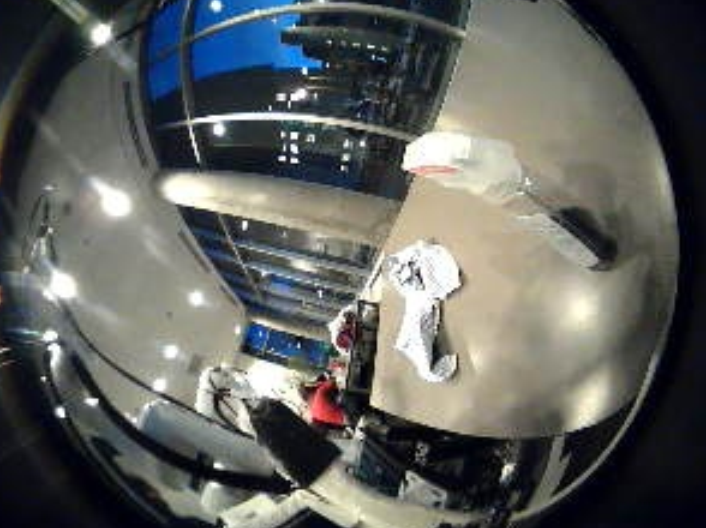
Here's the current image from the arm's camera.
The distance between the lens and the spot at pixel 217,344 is 426.7 centimetres.
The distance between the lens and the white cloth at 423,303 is 46.2 centimetres.
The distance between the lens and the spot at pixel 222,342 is 450.7 centimetres.
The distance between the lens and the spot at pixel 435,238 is 55.5 centimetres.
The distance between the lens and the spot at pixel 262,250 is 380.4 centimetres.
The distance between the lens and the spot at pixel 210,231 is 362.0 centimetres.
